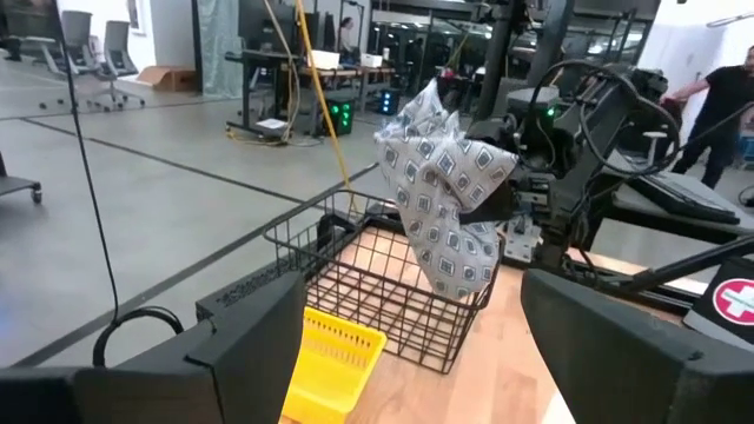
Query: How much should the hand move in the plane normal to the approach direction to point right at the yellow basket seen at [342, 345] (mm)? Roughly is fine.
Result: 55 millimeters to the left, then 233 millimeters down
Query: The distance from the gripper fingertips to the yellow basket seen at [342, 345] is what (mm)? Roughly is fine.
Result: 356 millimeters
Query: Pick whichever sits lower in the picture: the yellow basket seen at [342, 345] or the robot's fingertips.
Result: the yellow basket seen at [342, 345]
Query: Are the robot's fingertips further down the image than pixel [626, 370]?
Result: no
